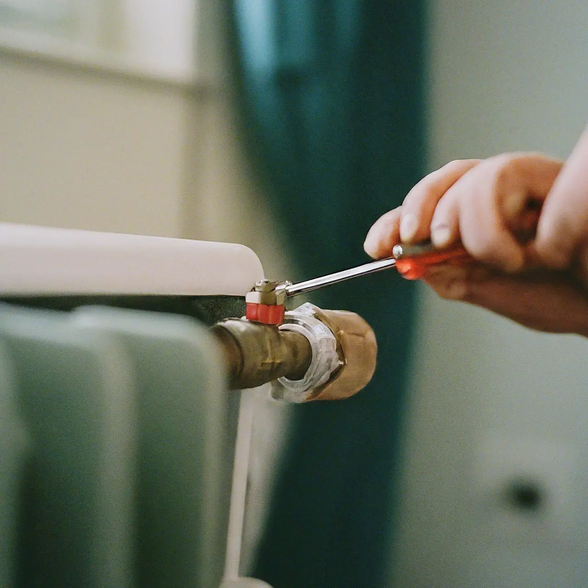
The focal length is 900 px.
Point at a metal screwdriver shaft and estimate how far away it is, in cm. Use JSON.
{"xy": [338, 277], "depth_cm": 41.5}
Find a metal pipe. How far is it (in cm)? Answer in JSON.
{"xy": [261, 353], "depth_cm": 39.3}
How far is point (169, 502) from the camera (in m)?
0.362
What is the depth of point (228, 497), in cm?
46.6
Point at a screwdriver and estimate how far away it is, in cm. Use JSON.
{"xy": [398, 260], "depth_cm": 39.5}
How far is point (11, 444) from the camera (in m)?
0.330
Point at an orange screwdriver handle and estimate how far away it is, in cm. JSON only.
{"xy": [428, 260], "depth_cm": 39.8}
